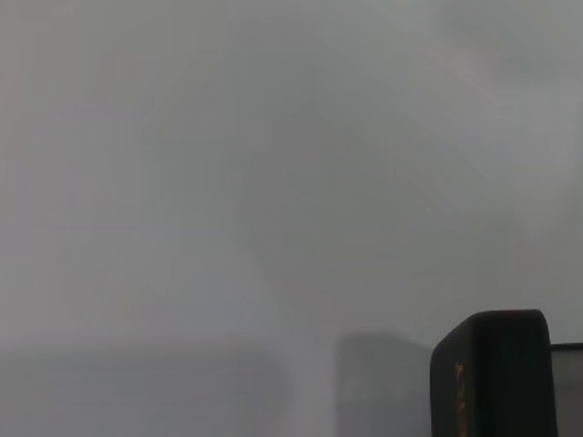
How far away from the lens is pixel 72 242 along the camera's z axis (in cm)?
29.3

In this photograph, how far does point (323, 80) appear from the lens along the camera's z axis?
0.31 m

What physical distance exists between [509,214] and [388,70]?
0.07m

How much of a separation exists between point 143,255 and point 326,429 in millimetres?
84

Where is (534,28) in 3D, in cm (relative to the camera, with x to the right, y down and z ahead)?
(8.9, -6.9, 31.2)

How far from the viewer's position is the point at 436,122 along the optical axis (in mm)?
301

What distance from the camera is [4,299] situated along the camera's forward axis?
11.34 inches

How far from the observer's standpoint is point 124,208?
11.64 inches

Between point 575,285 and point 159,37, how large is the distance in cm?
17.1

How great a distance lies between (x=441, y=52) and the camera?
31.0 cm

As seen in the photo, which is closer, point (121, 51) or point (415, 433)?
point (415, 433)

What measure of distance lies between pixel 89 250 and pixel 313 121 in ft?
0.29

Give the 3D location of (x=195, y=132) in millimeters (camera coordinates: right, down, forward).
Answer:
(-34, -30, 303)

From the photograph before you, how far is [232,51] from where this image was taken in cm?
31.3

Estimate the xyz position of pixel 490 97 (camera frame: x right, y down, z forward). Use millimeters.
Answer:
(71, -43, 303)

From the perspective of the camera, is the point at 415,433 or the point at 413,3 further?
the point at 413,3

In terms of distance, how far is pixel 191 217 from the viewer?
293mm

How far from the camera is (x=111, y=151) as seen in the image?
0.994 ft

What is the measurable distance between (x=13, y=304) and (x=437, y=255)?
0.14 m

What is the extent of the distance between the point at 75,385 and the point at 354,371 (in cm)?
9.0
